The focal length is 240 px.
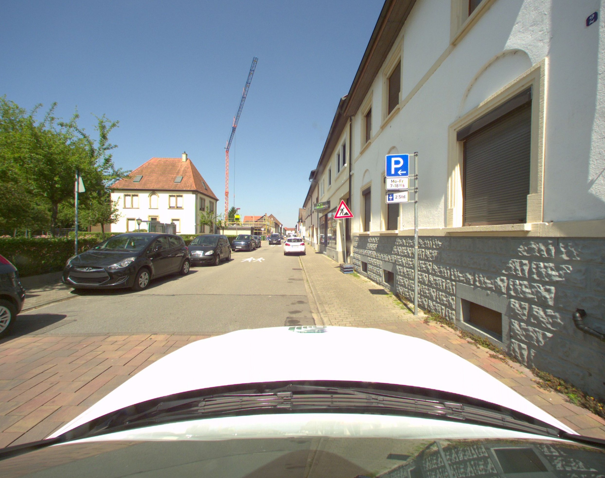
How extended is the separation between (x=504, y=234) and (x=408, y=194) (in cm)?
232

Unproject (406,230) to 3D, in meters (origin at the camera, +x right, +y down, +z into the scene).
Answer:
(2.33, -0.19, 5.28)

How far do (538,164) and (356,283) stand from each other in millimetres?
5424

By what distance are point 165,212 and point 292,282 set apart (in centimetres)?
3306

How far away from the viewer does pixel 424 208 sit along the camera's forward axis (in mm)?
4713

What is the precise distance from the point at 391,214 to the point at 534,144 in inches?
160

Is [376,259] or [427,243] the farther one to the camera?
[376,259]

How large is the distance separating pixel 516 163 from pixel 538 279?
4.60 feet

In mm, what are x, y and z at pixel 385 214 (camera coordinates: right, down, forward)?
(2419, -710, 6870)

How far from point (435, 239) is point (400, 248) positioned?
4.62 feet

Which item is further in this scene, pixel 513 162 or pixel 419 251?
pixel 419 251

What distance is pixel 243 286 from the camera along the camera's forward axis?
7.24 meters

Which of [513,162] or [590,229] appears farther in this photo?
[513,162]

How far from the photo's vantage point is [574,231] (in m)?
2.16

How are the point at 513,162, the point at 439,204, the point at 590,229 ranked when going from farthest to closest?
the point at 439,204
the point at 513,162
the point at 590,229

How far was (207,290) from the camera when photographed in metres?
6.65

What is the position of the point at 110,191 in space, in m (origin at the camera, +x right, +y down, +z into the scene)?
(-7.40, -1.79, 9.16)

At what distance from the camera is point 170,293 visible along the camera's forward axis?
20.5 ft

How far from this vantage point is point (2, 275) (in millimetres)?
3483

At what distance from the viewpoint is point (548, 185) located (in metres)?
2.43

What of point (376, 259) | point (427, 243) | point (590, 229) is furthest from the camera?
point (376, 259)

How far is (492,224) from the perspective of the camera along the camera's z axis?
3.24 metres

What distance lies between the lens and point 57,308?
497 cm
